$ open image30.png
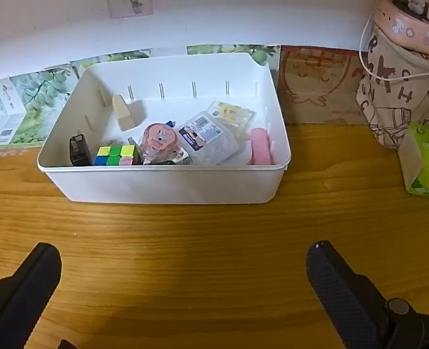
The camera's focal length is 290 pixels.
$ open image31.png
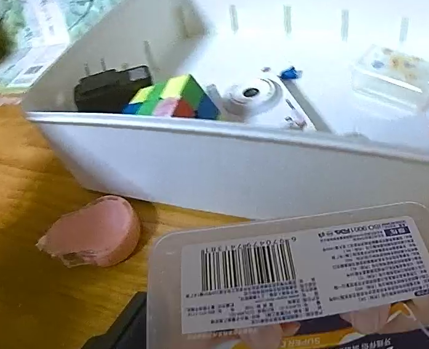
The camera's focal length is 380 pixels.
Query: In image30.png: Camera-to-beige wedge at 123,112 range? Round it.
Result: Roughly 46 centimetres
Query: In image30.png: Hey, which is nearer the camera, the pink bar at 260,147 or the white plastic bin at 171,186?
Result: The white plastic bin
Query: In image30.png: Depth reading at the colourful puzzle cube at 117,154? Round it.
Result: Roughly 37 centimetres
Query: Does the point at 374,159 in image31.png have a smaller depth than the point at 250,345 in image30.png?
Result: Yes
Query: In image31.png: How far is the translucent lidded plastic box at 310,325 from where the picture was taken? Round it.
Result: Roughly 9 centimetres
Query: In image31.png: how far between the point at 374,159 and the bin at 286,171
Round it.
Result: Roughly 4 centimetres
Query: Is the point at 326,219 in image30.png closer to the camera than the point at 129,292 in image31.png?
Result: No
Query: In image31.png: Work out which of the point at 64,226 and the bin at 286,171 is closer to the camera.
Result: The bin at 286,171
